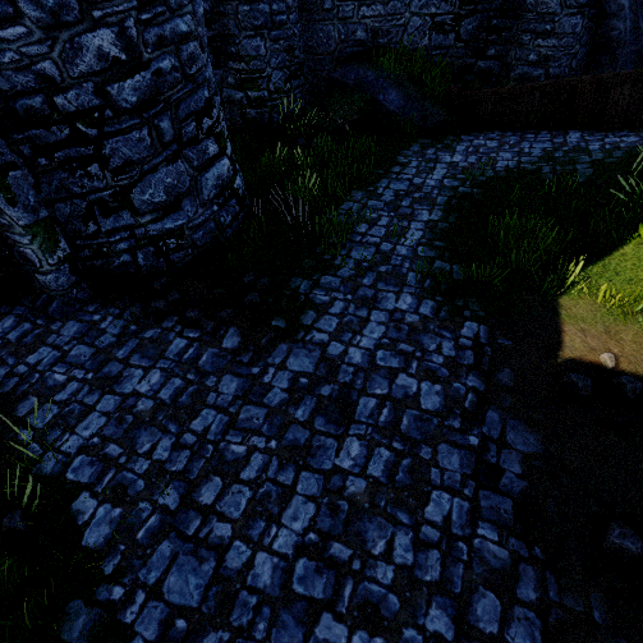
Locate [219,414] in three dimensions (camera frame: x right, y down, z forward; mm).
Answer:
(-1273, 1158, 4959)

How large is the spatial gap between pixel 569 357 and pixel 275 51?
10.0 m

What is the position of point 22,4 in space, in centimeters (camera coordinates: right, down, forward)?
(-337, -356, 440)

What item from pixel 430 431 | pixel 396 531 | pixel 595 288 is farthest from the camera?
pixel 595 288

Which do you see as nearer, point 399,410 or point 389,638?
point 389,638

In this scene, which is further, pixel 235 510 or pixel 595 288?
pixel 595 288

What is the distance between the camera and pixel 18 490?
4.23 meters

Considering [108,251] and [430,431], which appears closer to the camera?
[430,431]

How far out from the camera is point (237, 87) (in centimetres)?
1110

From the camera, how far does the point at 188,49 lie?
6139mm

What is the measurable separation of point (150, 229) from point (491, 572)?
6.38 meters

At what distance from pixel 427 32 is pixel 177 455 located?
536 inches

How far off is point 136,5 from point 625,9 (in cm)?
1267

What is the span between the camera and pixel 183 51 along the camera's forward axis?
607cm

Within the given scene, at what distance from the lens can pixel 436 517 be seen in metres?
4.07

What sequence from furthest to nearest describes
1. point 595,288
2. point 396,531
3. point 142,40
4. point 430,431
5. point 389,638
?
point 595,288, point 142,40, point 430,431, point 396,531, point 389,638

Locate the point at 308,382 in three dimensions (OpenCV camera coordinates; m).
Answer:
(-0.18, 0.79, 5.21)

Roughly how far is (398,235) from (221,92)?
744 centimetres

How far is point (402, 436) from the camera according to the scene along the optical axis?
4.70m

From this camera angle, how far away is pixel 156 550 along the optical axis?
3.87 m

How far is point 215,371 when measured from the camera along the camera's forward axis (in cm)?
542

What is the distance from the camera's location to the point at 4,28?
446 centimetres

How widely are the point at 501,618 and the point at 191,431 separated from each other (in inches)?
139
